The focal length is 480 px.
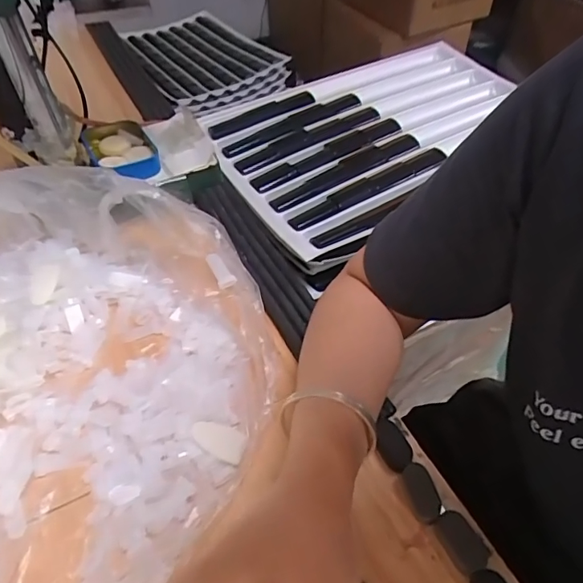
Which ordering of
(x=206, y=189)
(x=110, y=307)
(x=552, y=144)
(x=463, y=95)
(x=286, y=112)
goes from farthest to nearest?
1. (x=463, y=95)
2. (x=286, y=112)
3. (x=206, y=189)
4. (x=110, y=307)
5. (x=552, y=144)

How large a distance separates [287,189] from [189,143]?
0.134 meters

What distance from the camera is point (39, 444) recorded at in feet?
1.215

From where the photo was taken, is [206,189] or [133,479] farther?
[206,189]

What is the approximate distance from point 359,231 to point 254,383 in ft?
0.790

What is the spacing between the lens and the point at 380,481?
13.85 inches

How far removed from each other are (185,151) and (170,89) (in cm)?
65.2

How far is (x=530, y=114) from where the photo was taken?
24.7 centimetres

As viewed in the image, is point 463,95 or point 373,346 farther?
point 463,95

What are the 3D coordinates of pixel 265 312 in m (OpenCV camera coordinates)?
(-0.024, 0.020, 0.440)

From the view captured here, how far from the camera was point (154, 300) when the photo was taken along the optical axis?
1.511 feet

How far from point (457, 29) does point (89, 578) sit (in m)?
2.466

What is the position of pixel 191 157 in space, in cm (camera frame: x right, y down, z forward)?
(-12.2, -16.3, 58.2)

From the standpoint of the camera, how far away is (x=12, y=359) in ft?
1.359

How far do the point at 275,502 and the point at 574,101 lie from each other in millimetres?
236

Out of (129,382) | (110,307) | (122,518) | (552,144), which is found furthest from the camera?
(110,307)

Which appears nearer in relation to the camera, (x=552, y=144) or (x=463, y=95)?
(x=552, y=144)

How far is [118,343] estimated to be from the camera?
44.0 cm

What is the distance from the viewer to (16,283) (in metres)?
0.466

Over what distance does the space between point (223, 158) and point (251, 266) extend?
239 mm

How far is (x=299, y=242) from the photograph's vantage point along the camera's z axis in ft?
1.781

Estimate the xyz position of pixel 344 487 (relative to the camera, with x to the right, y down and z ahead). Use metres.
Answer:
(0.024, 0.087, 0.213)

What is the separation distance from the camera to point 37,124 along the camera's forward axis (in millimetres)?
480
